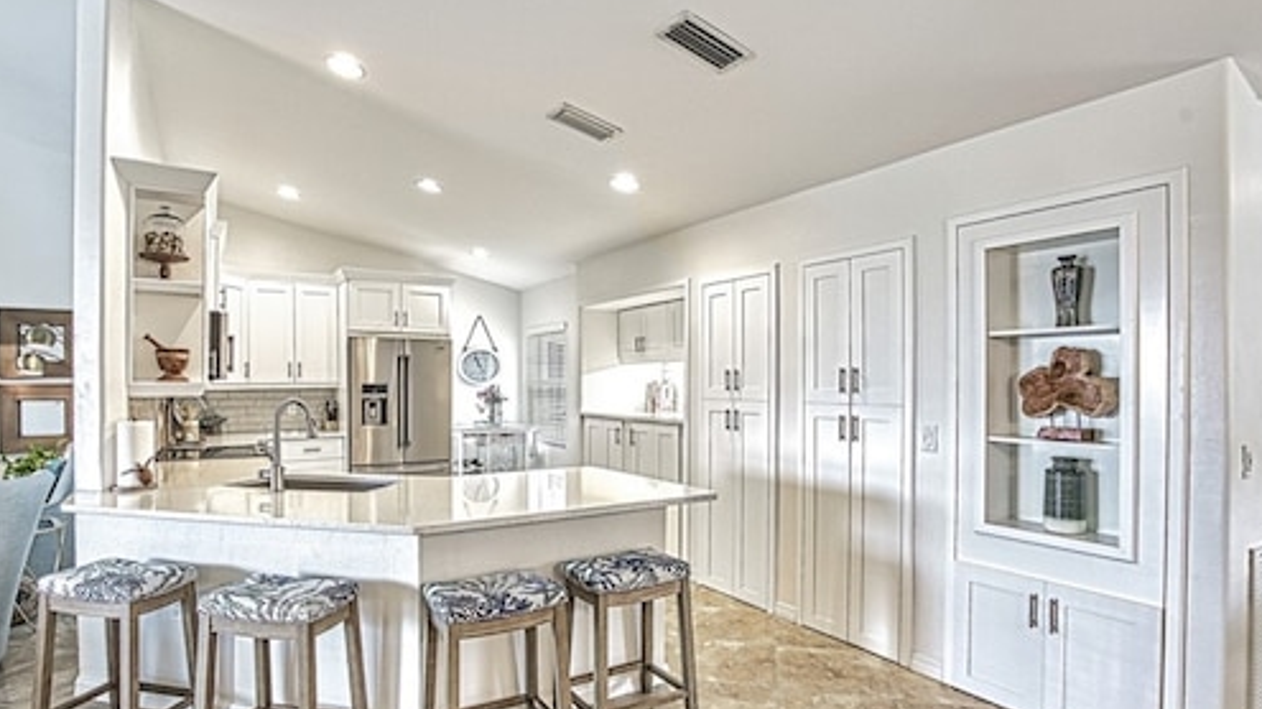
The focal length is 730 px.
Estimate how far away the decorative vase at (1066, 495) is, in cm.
289.1
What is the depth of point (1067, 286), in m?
2.896
